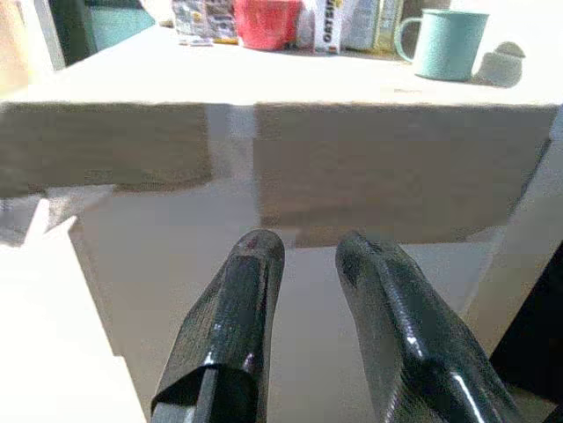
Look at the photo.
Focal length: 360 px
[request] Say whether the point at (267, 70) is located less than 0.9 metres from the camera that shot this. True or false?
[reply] true
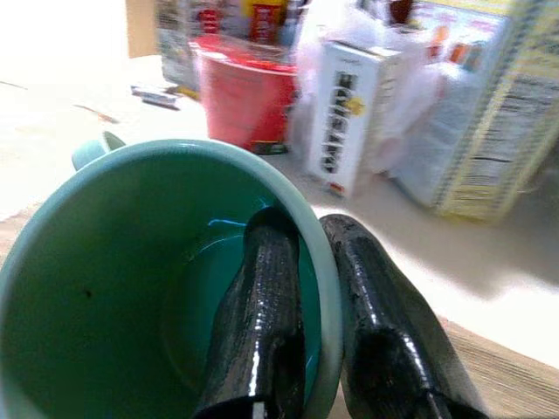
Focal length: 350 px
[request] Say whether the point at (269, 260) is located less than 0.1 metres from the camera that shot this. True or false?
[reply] true
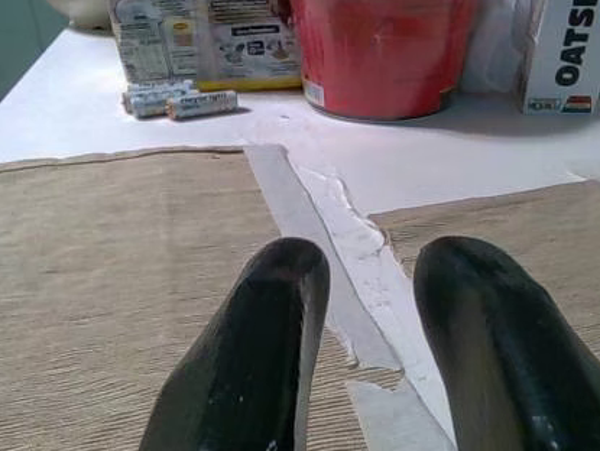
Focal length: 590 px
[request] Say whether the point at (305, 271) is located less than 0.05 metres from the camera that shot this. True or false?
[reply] false
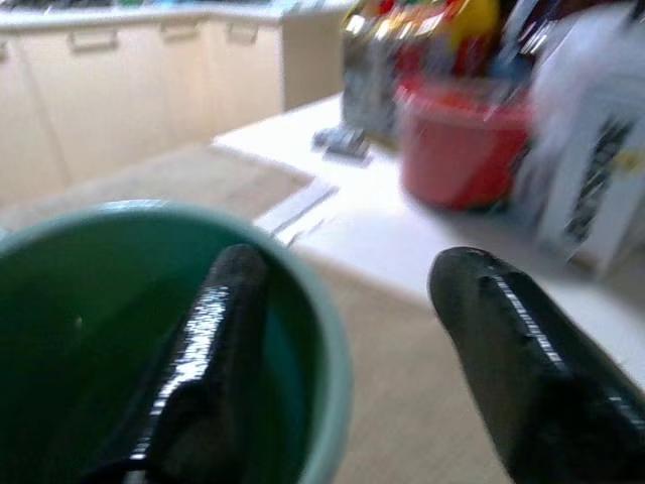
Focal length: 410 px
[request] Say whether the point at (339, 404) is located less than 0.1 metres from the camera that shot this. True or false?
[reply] true
